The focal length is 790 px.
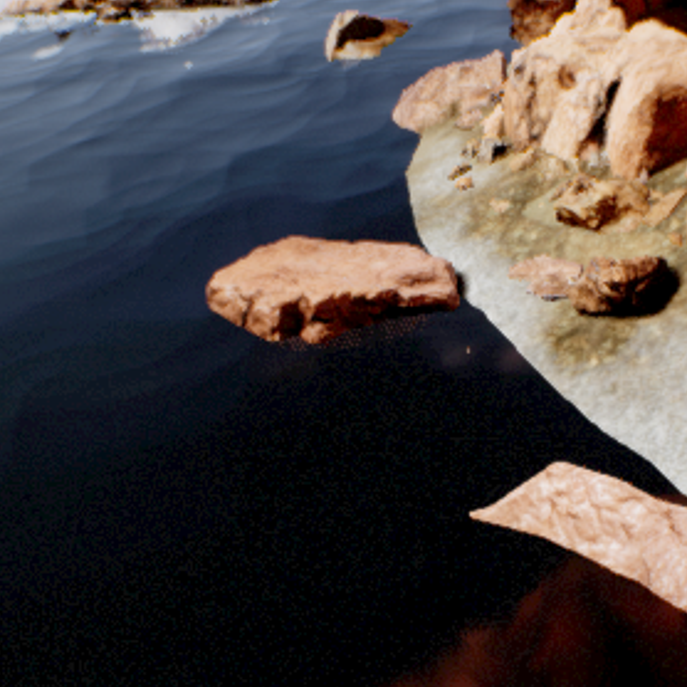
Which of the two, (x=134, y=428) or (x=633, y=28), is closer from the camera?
(x=134, y=428)

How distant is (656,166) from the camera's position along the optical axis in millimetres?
15384

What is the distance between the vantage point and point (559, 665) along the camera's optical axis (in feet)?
28.1

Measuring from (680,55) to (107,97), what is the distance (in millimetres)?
23775

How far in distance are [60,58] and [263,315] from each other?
1143 inches

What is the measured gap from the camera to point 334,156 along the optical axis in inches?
950

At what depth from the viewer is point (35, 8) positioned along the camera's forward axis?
166 ft

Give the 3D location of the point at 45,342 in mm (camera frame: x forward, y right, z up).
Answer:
(17576, -5955, -142)

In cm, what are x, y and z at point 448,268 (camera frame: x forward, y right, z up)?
(1637, 223, 145)

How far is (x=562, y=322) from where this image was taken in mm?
14095

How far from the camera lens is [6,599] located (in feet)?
37.4

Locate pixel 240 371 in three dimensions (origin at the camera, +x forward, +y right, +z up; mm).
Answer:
(15226, -1802, -631)

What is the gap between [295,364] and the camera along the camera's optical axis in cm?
1510

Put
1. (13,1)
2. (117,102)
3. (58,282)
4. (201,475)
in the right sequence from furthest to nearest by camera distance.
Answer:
1. (13,1)
2. (117,102)
3. (58,282)
4. (201,475)

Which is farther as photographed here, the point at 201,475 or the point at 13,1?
the point at 13,1

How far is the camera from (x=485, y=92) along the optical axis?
971 inches

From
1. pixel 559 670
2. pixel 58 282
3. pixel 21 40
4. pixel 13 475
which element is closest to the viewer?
pixel 559 670

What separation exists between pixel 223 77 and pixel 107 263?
15.4 meters

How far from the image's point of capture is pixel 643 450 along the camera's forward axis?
1127 centimetres

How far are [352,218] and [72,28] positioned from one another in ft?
103

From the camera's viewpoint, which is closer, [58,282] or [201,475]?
[201,475]

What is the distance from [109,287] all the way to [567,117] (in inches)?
431

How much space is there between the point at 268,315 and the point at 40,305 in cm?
605
